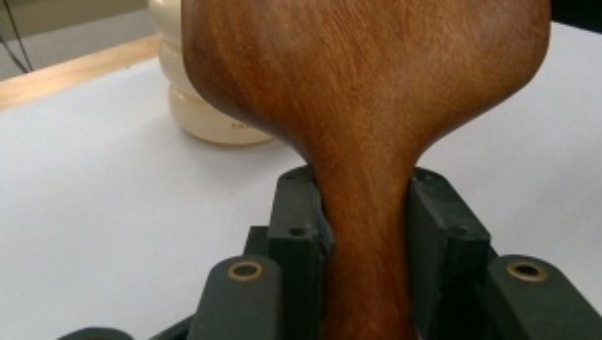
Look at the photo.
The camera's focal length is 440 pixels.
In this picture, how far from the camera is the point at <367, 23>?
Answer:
9.0 cm
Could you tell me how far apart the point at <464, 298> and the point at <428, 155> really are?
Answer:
24.3 cm
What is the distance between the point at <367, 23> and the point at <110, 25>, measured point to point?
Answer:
161.4 cm
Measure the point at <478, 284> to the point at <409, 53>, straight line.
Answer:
4.7 cm
